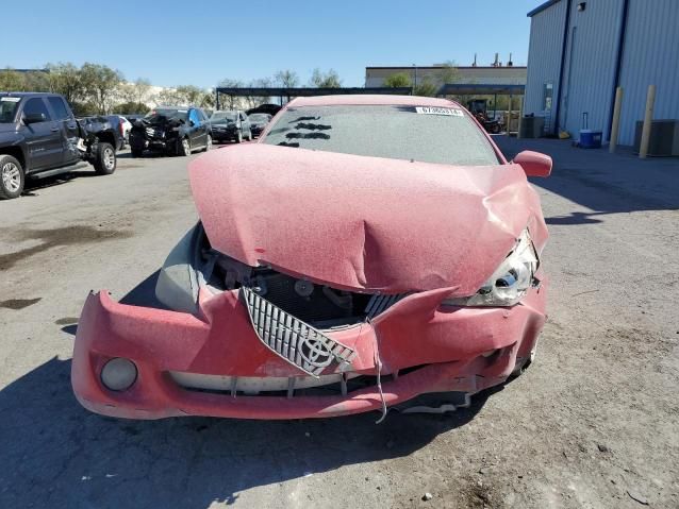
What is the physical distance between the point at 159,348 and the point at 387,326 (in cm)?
92

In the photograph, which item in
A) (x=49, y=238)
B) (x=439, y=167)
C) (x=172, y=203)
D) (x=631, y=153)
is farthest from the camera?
(x=631, y=153)

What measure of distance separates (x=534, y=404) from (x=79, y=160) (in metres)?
12.4

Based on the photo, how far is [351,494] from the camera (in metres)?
2.27

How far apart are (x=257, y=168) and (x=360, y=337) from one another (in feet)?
3.96

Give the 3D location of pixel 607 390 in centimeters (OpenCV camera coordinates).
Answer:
(151, 77, 302)

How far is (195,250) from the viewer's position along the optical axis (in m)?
2.68

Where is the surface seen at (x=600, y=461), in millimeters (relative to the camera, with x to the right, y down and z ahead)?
(1181, 938, 2427)

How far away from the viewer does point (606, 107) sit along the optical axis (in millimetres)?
22663

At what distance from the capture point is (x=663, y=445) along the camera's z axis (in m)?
2.52

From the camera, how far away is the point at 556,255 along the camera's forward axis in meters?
5.76

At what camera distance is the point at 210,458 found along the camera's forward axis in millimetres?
2503

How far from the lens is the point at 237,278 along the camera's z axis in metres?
2.51

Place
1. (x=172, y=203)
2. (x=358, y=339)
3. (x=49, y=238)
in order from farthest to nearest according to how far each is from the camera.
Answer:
(x=172, y=203) > (x=49, y=238) > (x=358, y=339)

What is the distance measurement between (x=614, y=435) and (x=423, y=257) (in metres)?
1.33

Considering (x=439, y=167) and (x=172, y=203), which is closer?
(x=439, y=167)

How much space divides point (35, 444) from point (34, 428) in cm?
16

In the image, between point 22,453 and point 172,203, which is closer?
point 22,453

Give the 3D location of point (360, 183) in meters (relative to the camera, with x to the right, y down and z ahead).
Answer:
(0.11, -0.37, 2.77)

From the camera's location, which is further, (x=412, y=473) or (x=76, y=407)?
(x=76, y=407)

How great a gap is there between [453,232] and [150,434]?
1.80 meters

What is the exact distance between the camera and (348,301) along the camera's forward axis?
8.18 feet

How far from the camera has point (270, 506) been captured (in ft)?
7.21
